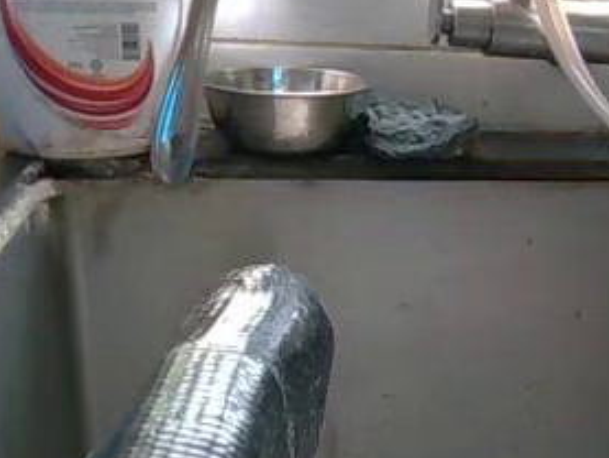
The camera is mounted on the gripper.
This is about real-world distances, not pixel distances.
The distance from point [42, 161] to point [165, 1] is 9.3 centimeters.
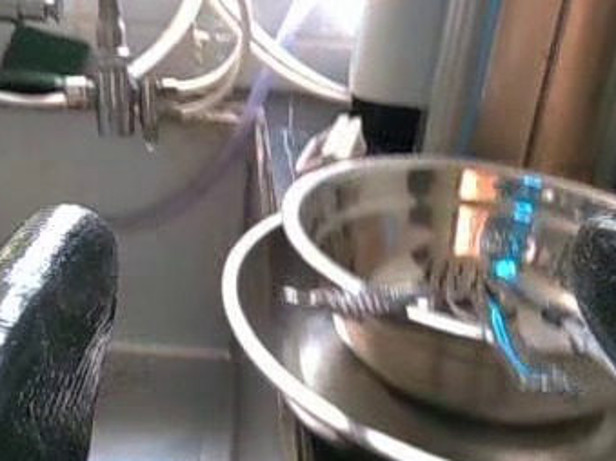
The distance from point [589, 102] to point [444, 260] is 16.2 centimeters.
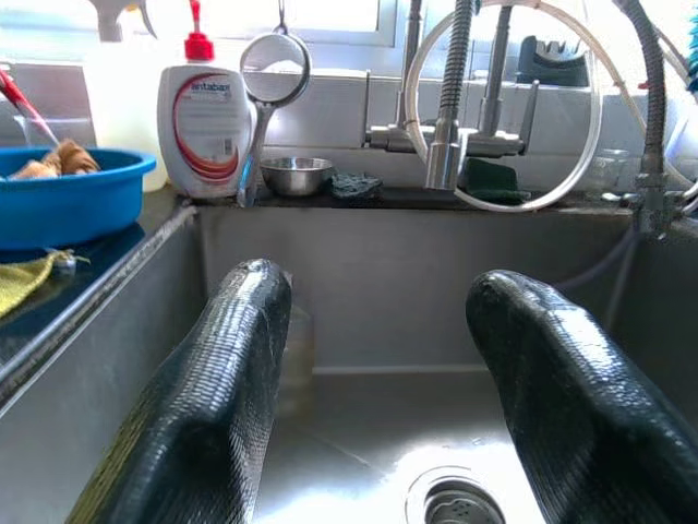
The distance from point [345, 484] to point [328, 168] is 32.9 centimeters.
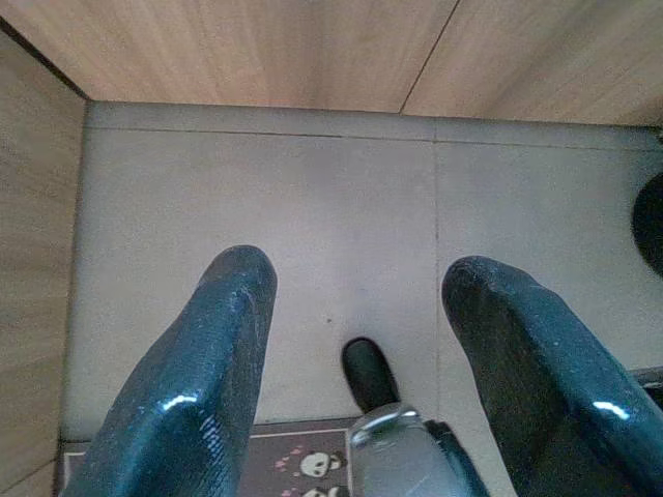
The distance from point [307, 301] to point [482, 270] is 59.9 centimeters.
